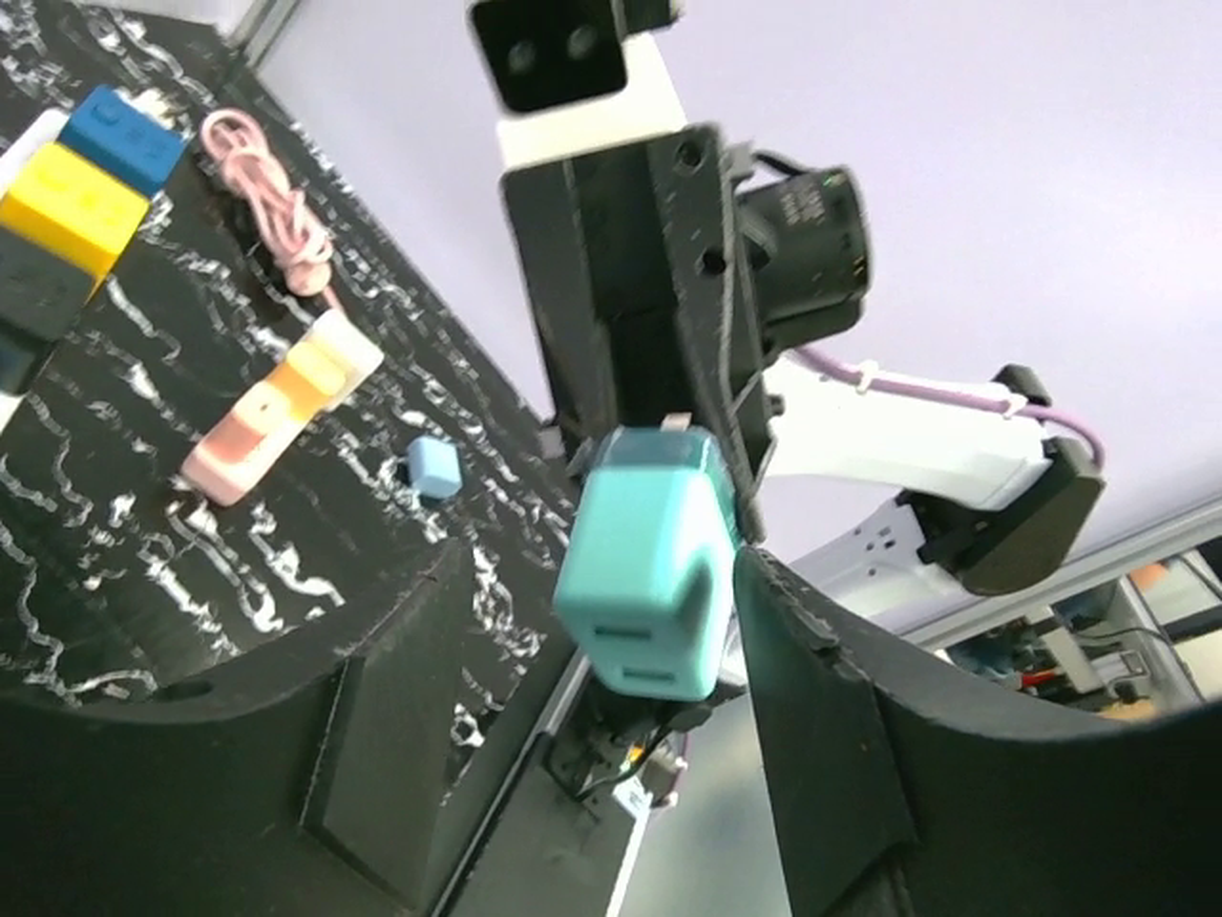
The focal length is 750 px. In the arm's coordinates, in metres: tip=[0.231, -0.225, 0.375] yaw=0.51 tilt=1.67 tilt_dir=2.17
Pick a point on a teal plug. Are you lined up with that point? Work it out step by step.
Teal plug: at (642, 600)
Where the gripper would land, going straight down: (604, 562)
Error right in the picture ~ 0.002 m
Error up in the picture ~ -0.013 m
Picture right, in the arm's axes = (cos(yaw), sin(yaw)) = (cos(0.51), sin(0.51)) = (0.873, 0.488)
Picture up, in the arm's axes = (-sin(yaw), cos(yaw)) = (-0.488, 0.873)
Move = error right * picture right + error up * picture up = 0.002 * (0.873, 0.488) + (-0.013) * (-0.488, 0.873) = (0.008, -0.010) m
Target = tip + move = (0.231, -0.225) + (0.008, -0.010) = (0.239, -0.235) m
Length of the move = sqrt(0.008**2 + (-0.010)**2) = 0.013 m
Lined up (within 0.02 m)? 0.013 < 0.02, so yes
